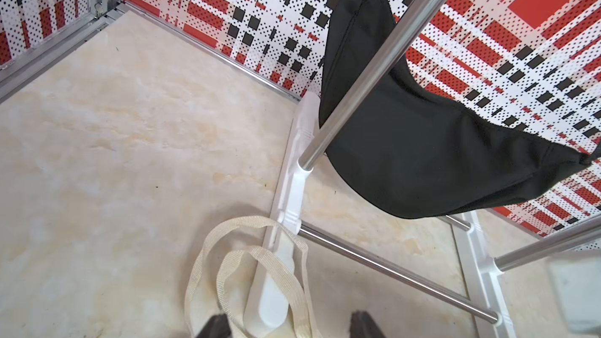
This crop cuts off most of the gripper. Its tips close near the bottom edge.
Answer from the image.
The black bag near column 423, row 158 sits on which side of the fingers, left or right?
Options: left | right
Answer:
right
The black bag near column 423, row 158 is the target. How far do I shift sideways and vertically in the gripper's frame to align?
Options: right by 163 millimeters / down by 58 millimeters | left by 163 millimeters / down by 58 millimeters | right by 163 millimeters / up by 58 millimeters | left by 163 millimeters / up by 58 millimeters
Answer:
right by 163 millimeters / down by 58 millimeters
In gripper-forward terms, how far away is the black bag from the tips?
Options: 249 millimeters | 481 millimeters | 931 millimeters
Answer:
249 millimeters
